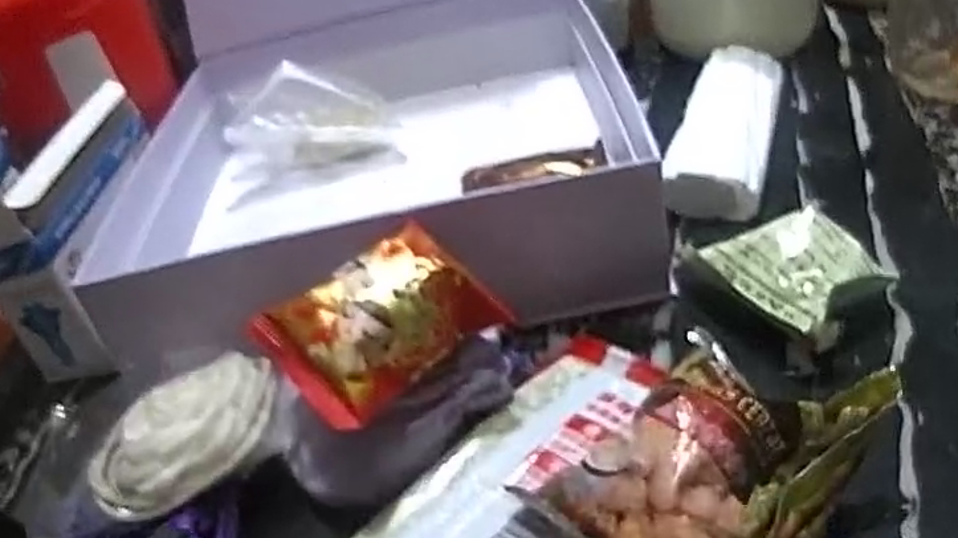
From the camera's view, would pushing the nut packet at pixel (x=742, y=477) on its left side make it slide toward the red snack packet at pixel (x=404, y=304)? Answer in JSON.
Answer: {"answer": "no"}
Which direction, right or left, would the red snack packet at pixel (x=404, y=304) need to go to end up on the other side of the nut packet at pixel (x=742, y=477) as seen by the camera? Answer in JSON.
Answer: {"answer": "right"}
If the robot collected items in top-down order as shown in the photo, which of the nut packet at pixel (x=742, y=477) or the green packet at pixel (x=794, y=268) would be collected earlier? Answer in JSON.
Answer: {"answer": "the green packet"}
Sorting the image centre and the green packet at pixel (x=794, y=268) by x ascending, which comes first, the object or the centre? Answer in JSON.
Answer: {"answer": "the centre"}
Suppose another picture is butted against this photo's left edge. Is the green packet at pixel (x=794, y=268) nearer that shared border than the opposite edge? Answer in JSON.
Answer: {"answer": "no"}
